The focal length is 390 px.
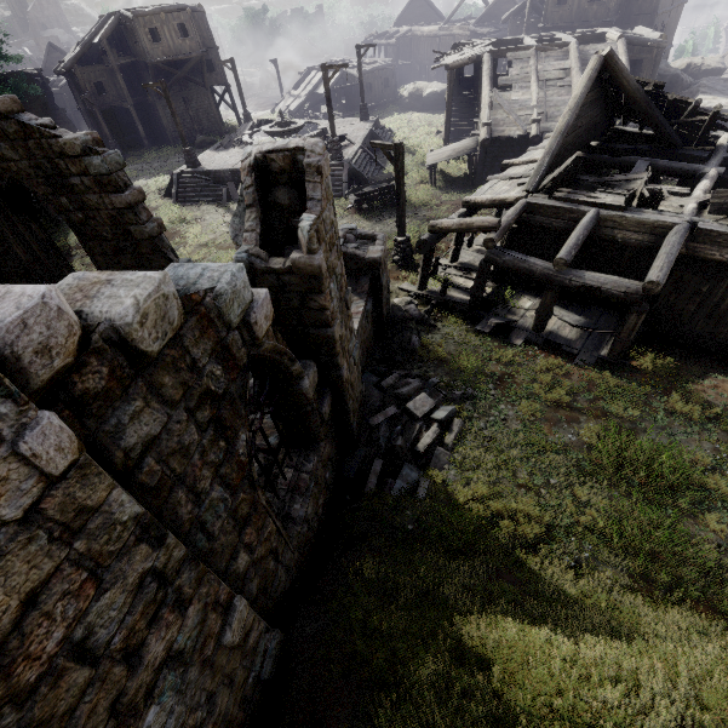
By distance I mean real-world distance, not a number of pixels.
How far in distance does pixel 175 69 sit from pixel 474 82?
2587cm

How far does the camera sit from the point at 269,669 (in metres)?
4.29

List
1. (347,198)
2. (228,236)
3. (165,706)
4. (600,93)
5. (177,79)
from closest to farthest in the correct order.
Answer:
(165,706), (600,93), (228,236), (347,198), (177,79)

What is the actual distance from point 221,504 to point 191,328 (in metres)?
1.79

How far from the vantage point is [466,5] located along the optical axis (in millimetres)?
74331

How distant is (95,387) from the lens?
7.99 feet

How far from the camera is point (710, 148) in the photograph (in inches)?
616

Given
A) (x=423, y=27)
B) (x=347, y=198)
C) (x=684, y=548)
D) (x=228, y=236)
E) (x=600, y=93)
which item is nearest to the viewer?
(x=684, y=548)

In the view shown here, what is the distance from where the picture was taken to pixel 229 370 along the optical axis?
398 cm

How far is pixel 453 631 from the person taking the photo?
4882mm

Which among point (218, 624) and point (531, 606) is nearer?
point (218, 624)

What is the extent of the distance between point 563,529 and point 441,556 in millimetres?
2457

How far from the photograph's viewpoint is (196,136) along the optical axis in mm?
36500

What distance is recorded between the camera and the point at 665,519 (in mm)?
7403

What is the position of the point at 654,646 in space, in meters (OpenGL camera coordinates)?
(3.55, -3.45, -4.60)

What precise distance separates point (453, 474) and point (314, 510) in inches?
130

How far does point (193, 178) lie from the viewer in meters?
26.3

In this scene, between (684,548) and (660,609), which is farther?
(684,548)

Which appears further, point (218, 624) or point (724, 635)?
point (724, 635)

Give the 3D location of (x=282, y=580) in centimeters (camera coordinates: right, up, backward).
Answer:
(-117, -315, -555)

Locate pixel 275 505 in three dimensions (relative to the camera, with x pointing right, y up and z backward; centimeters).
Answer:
(-142, -229, -619)

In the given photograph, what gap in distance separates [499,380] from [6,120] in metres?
14.8

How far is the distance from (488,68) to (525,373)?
20.9m
